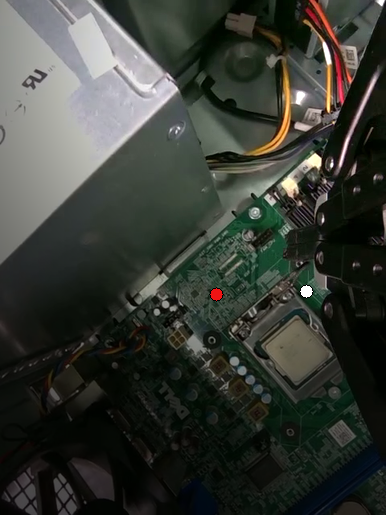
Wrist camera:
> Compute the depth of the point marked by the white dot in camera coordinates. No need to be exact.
Approx. 0.20 m
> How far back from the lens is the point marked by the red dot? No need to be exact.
Approx. 0.21 m
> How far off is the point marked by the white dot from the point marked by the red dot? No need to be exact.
Approx. 0.06 m
